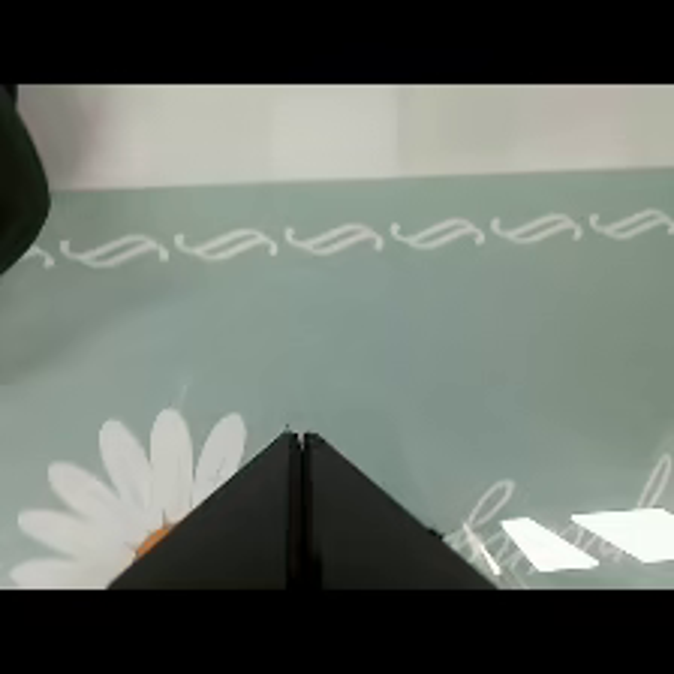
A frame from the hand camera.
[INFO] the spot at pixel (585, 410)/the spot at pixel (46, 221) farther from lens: the spot at pixel (585, 410)
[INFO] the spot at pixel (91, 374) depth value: 24 cm
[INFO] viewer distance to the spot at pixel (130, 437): 25 cm
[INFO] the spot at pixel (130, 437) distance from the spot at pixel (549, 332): 15 cm
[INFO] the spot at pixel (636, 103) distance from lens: 25 cm
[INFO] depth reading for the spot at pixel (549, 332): 26 cm
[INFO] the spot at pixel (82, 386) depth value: 24 cm
